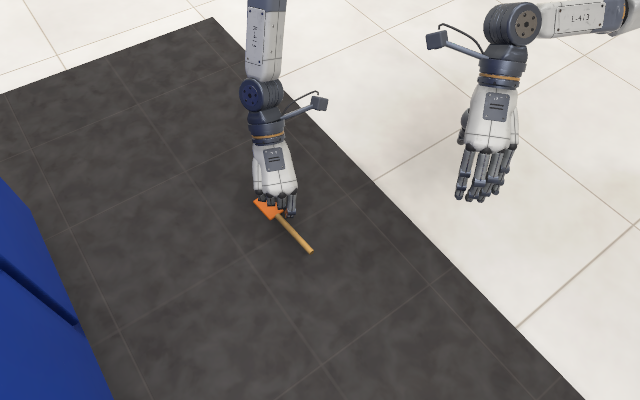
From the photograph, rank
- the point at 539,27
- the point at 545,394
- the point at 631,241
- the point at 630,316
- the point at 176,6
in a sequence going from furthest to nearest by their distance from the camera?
the point at 176,6 > the point at 631,241 > the point at 630,316 > the point at 545,394 > the point at 539,27

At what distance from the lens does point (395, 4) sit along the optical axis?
1.38 metres

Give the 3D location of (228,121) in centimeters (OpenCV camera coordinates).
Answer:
(-21.6, -18.6, 106.4)

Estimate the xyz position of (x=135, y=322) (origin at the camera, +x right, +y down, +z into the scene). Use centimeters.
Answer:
(-32.2, 21.4, 78.5)

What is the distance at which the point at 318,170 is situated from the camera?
98.9 centimetres

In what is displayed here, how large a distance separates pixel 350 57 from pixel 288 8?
28.3cm

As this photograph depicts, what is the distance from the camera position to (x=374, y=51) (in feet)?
4.08

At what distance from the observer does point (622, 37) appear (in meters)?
1.32

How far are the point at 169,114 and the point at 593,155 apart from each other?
100.2 cm

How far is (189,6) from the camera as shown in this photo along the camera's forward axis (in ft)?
4.38

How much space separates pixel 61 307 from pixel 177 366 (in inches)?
7.98

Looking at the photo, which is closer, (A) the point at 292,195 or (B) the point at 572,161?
(A) the point at 292,195

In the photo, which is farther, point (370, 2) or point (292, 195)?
point (370, 2)

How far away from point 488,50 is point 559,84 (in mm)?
659

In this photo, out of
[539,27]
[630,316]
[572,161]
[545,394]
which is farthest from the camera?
[572,161]

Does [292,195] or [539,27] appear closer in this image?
[539,27]

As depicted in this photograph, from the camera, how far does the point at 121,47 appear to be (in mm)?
1218

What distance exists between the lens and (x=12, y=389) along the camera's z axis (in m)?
0.37

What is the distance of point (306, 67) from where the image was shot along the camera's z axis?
3.924 ft

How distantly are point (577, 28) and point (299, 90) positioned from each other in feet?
2.14

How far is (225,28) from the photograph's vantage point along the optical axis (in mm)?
1280

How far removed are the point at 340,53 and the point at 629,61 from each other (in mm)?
807

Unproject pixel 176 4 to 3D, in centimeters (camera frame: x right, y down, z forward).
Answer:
(-42.7, -58.2, 133.9)
